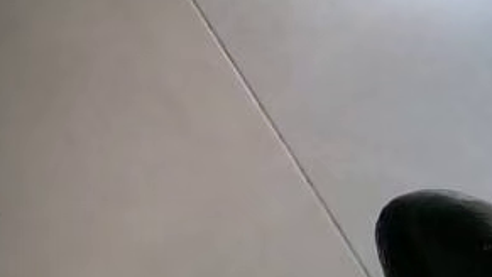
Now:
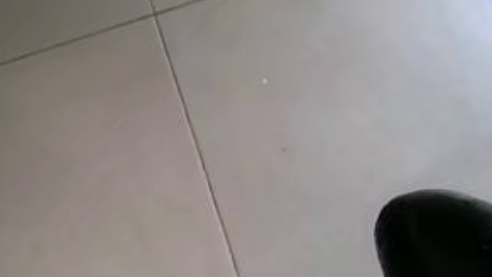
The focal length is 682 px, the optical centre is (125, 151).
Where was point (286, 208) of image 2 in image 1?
[295, 44]
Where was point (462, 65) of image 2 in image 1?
out of view
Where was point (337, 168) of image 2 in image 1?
out of view
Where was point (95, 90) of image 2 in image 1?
out of view
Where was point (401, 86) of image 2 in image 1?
out of view
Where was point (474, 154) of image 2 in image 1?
out of view
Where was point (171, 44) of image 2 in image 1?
out of view
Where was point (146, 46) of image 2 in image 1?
out of view
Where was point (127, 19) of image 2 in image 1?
out of view
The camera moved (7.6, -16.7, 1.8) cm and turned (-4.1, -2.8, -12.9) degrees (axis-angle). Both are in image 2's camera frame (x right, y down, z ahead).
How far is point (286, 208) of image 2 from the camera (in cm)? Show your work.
In image 1: (295, 44)
Lens distortion: small
With the camera's turn undone = (295, 44) rotated by (4.1, 2.8, 12.9) degrees = (359, 38)
Parallax in y = 38 - 208 = -170 px
Pixels from centre = 38 - 151 = -113 px
Depth = (focal length * move down - pixels from centre * move ahead) / parallax = (682 * (-16.7) - (-113) * 1.8) / (-170) = (-11389.4 - (-203.4)) / (-170) = -11186 / (-170) = 65.8 cm
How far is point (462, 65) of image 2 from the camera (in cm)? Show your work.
In image 1: out of view, so can't triangulate
Estimated depth ~ 65.8 cm
